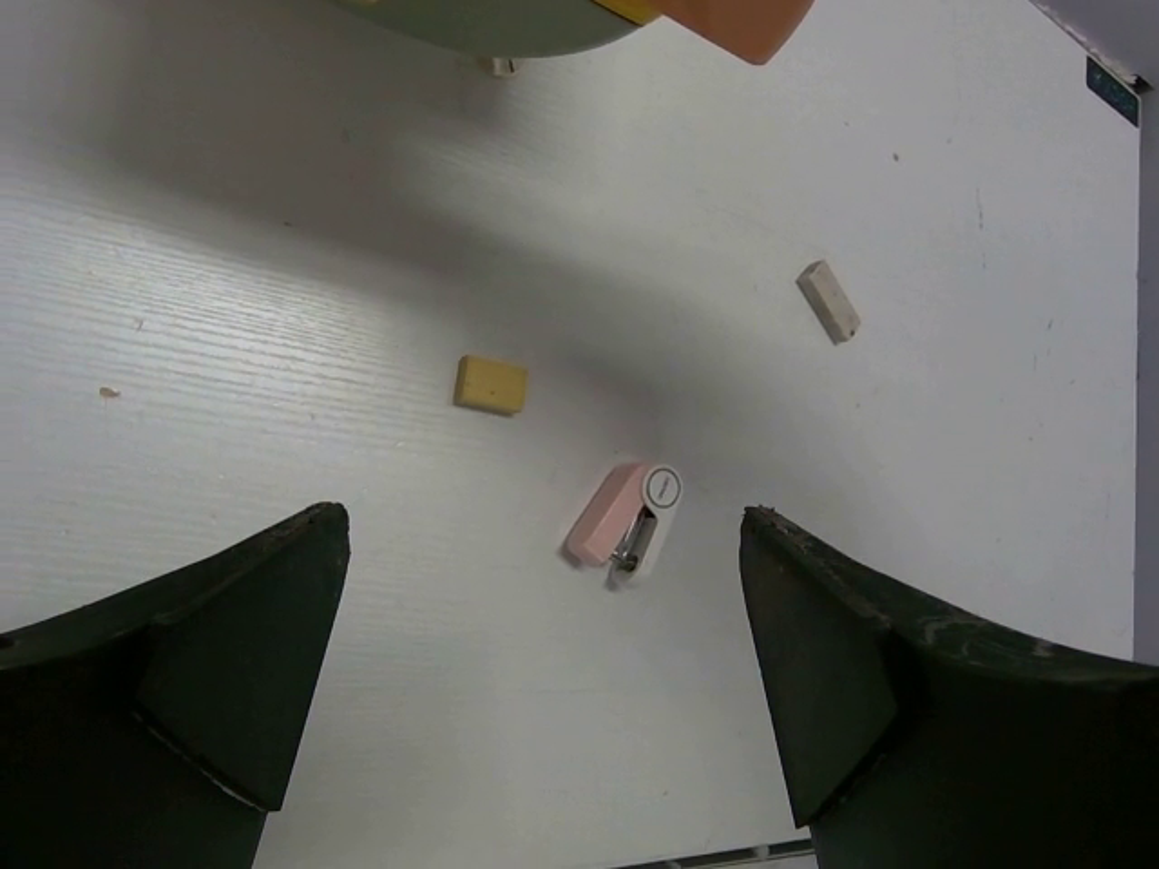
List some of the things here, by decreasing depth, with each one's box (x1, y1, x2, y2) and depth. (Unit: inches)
- beige rectangular block: [797, 261, 860, 344], 18.3 in
- pink stapler: [565, 463, 683, 578], 14.3 in
- yellow block: [455, 355, 529, 415], 13.5 in

